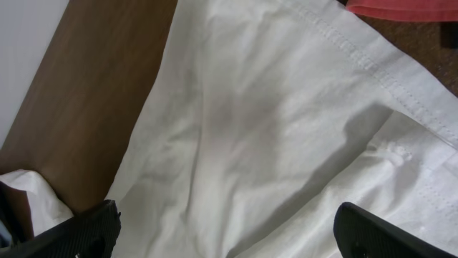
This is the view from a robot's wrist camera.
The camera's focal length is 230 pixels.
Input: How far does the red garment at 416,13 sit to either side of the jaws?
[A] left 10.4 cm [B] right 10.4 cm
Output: [B] right 10.4 cm
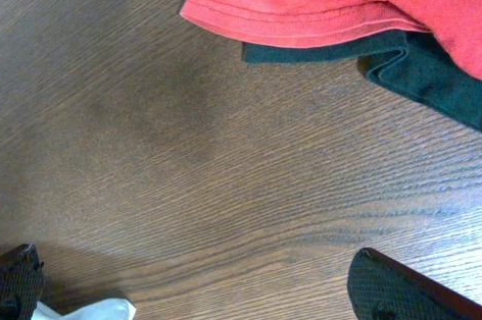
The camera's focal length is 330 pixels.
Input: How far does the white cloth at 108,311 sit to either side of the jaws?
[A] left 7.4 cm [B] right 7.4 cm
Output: [A] left 7.4 cm
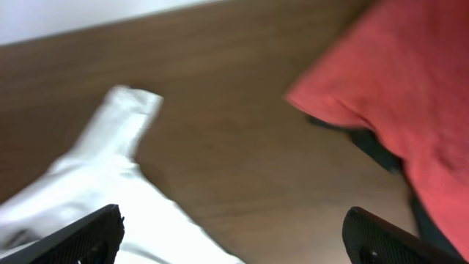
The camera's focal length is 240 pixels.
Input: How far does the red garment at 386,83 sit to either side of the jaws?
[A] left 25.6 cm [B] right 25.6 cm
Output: [B] right 25.6 cm
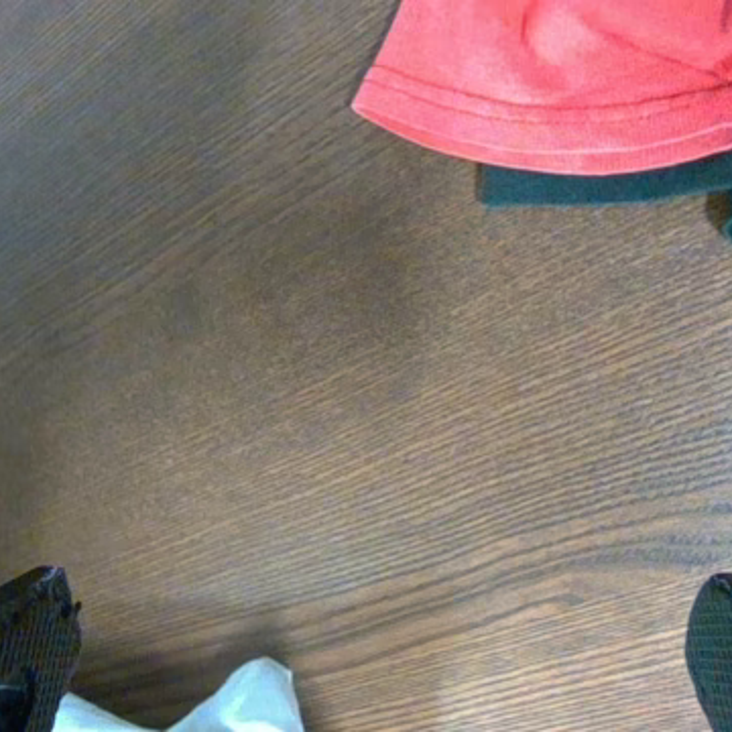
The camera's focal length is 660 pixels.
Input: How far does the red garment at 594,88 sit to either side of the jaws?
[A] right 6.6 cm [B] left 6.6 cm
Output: [A] right 6.6 cm
